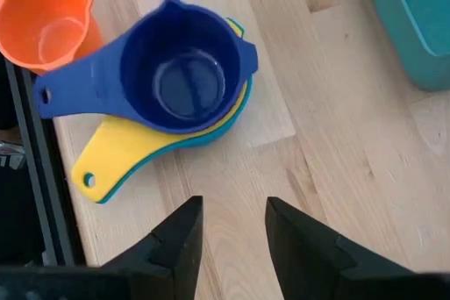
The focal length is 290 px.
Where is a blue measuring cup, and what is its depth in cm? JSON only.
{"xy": [164, 78], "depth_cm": 20.6}
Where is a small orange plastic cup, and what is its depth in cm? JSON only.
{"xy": [46, 34], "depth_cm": 24.3}
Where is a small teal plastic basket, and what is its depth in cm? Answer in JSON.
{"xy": [437, 27], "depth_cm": 23.5}
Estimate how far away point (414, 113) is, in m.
0.229
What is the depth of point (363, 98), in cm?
23.2
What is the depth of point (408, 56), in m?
0.217
